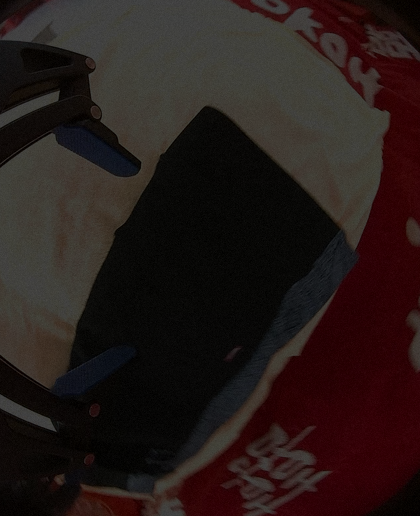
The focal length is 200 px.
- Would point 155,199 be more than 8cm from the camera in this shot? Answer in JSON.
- {"value": true}
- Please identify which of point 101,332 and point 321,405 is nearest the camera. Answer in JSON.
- {"value": "point 101,332"}
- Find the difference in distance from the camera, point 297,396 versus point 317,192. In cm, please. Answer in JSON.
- {"value_cm": 3.0}
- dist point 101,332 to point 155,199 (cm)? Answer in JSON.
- {"value_cm": 12.4}
